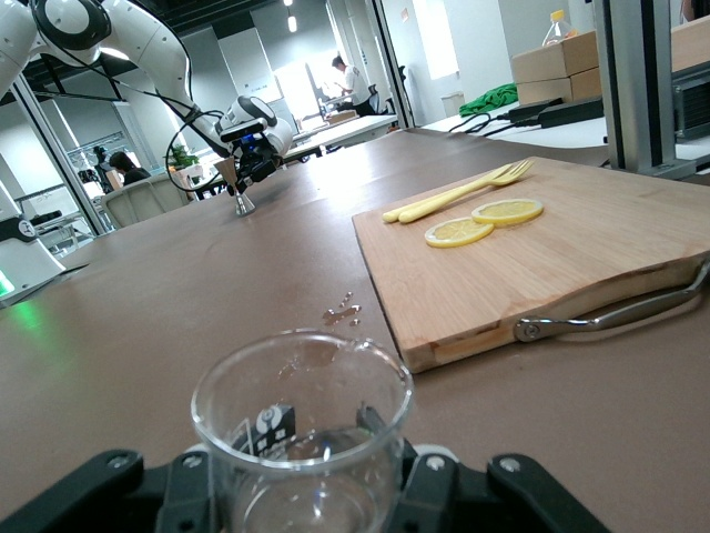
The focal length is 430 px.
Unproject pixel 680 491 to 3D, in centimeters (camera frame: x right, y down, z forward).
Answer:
(10.3, 7.1, 13.6)

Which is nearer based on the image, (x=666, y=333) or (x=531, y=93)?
(x=666, y=333)

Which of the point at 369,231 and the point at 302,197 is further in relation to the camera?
the point at 302,197

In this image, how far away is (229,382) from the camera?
0.481 feet

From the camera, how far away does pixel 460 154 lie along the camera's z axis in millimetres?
772

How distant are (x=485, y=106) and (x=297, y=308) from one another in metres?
1.19

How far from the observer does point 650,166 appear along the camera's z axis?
0.38 metres

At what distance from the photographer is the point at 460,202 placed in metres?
0.44

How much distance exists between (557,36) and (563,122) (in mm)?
492

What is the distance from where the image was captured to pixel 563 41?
2.705 feet

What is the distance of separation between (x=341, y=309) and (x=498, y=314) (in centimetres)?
14.3

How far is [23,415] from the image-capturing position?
0.35m

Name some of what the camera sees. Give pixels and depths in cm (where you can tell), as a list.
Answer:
- glass [301,428]
- distant jigger [242,203]: 93.6 cm

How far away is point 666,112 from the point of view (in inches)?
14.54

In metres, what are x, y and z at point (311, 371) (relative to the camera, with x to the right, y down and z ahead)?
(-0.017, 0.038, 0.160)

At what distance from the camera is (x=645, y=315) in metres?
0.21

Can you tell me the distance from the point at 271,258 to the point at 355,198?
224 mm

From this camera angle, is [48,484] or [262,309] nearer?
[48,484]
